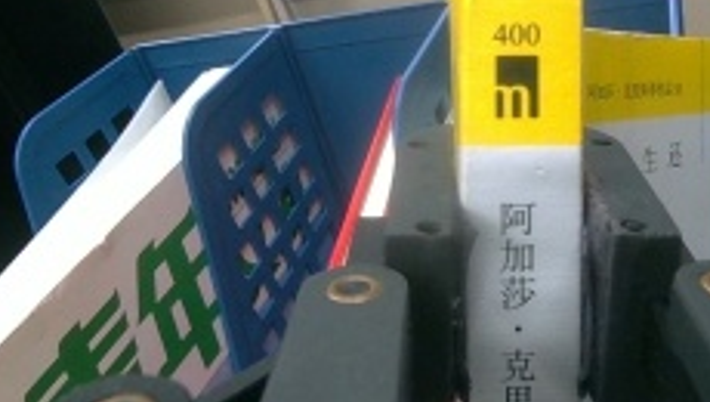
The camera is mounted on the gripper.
point 217,122 z-depth - 25.9 centimetres.
measured depth of the yellow-and-white paperback book at 523,227 - 8.4 centimetres.
point 643,341 depth - 7.6 centimetres.
point 446,32 or point 297,51 farther away - Point 297,51.
point 297,51 / point 69,295 distance - 14.4 centimetres.
